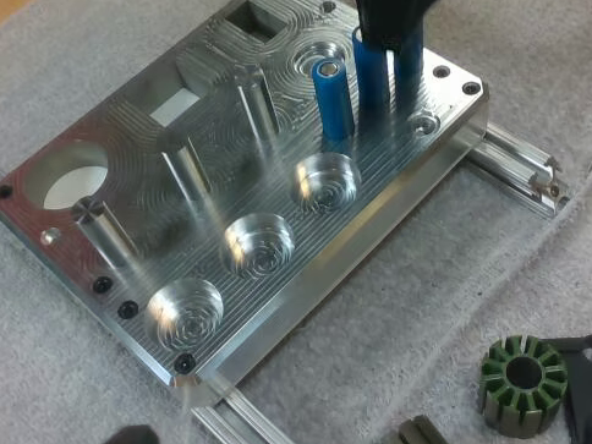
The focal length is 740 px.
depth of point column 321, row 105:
0.391 m
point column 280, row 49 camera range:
0.451 m
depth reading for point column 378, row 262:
0.423 m
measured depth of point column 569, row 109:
0.460 m
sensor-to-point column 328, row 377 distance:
0.391 m
